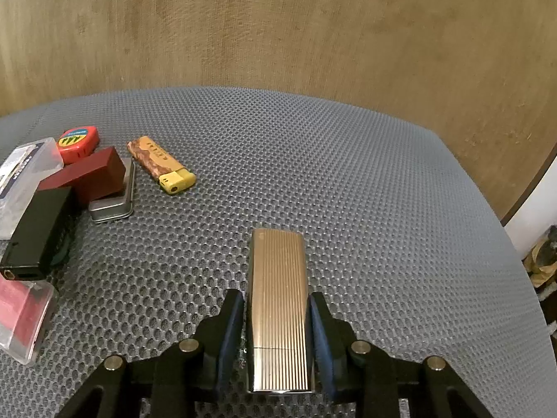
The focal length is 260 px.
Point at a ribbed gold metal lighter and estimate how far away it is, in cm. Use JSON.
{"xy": [277, 350], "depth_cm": 10.1}
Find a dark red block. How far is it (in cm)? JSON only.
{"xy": [97, 175], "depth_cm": 13.4}
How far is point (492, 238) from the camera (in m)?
0.222
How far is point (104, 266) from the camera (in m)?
0.129
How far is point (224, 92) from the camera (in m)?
0.292
